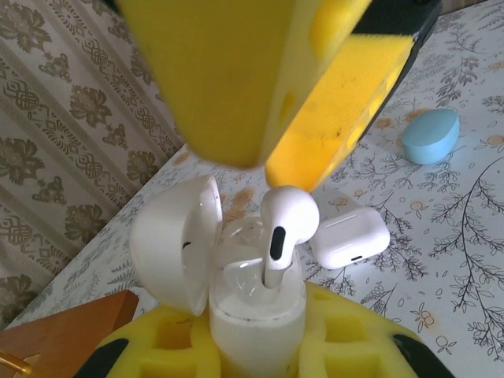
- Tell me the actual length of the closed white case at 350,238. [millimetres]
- ~58 millimetres.
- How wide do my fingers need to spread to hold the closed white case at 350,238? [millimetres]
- ~37 millimetres.
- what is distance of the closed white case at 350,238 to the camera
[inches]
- ~9.0 inches.
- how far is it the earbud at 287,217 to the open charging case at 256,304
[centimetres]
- ~2.1 centimetres.
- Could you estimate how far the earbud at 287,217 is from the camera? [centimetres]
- ~7.1 centimetres.
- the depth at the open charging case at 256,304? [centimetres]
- ~5.8 centimetres.
